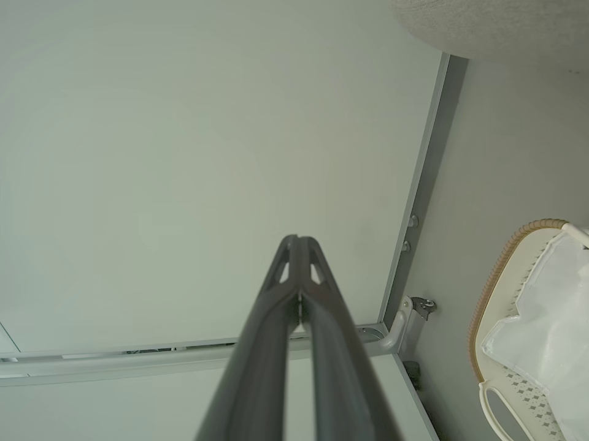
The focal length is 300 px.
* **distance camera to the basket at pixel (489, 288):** 42.9 centimetres
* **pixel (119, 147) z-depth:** 66.6 centimetres
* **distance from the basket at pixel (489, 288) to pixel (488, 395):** 20.1 centimetres
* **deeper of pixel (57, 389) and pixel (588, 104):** pixel (57, 389)
